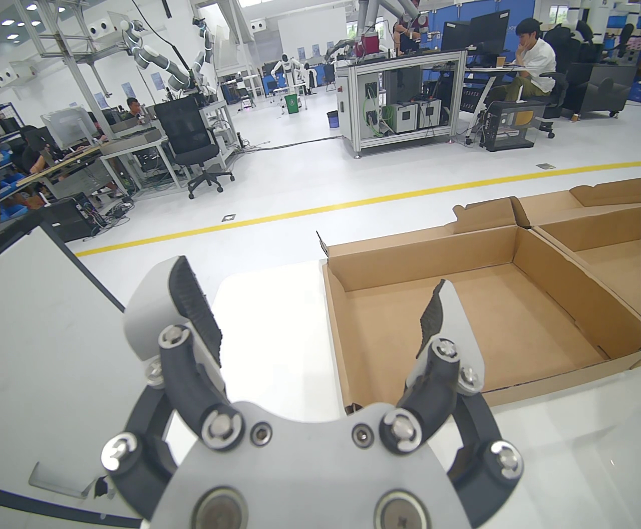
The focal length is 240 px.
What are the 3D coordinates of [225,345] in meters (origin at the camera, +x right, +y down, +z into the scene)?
(-0.137, 0.124, 0.376)

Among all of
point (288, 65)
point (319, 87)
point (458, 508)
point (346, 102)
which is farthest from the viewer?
point (319, 87)

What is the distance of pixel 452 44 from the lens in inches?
98.27

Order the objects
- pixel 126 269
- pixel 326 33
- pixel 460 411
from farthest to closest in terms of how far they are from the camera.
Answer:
pixel 326 33
pixel 126 269
pixel 460 411

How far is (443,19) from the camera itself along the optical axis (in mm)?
2755

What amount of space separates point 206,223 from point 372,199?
5.316 feet

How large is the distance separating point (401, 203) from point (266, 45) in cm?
569.2

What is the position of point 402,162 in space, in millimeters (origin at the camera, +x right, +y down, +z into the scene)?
(1000, -1154, 2602)

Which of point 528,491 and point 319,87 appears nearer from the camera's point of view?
point 528,491

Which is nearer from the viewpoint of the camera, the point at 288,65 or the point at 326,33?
the point at 326,33

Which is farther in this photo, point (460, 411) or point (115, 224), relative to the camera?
point (115, 224)

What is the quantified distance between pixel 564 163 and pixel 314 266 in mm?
3087

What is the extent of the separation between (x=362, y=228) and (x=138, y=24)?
12.076 ft

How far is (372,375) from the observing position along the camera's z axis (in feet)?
0.960

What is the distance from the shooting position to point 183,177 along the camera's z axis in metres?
3.422

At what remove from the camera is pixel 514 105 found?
2269 mm

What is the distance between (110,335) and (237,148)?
13.148 feet

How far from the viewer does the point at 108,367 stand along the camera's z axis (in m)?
0.471

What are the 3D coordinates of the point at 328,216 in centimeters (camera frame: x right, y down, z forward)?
(13.9, -43.1, 203.7)

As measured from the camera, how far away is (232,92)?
18.282 ft

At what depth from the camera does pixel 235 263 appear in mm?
1804

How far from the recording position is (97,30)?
282.9 cm

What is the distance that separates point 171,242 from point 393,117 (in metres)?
2.733
